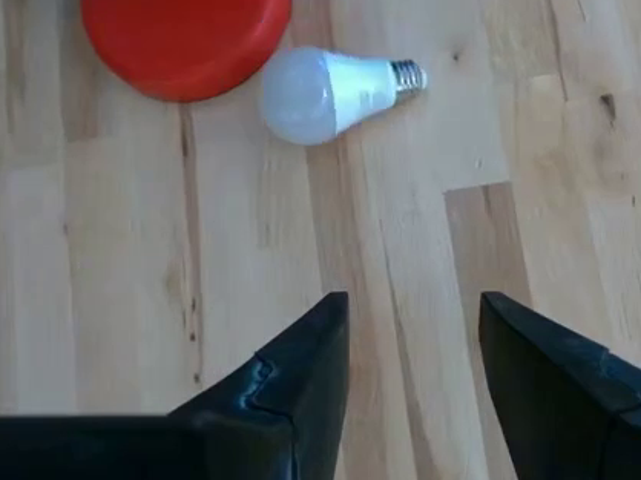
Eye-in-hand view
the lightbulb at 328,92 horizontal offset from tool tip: 3.5 cm to the left.
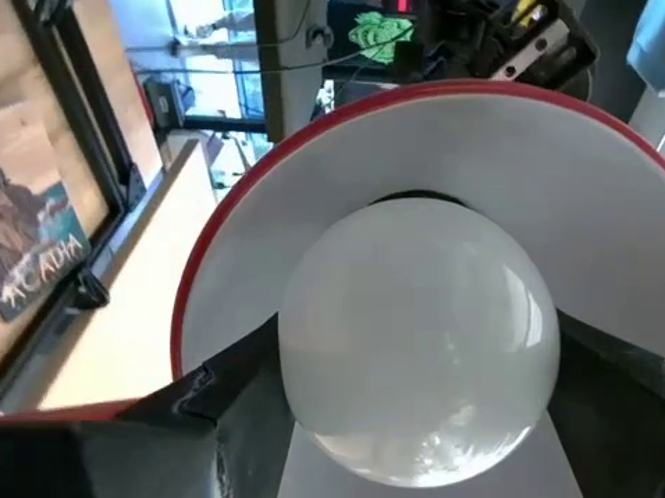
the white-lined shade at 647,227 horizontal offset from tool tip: 5.6 cm to the right.
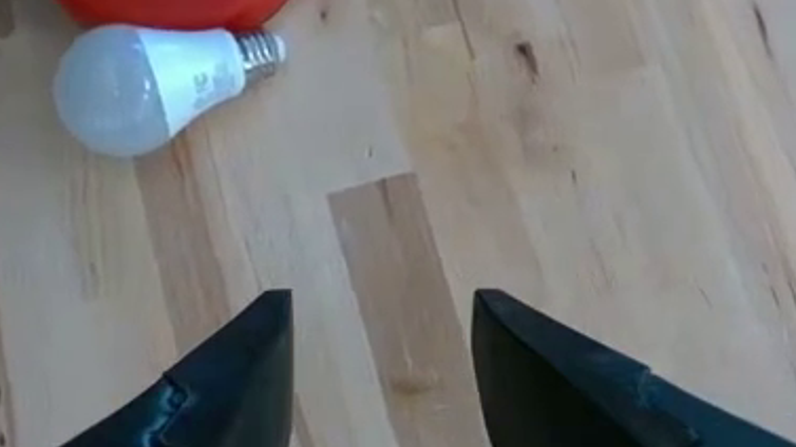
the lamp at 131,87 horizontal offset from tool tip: 9.2 cm to the left.
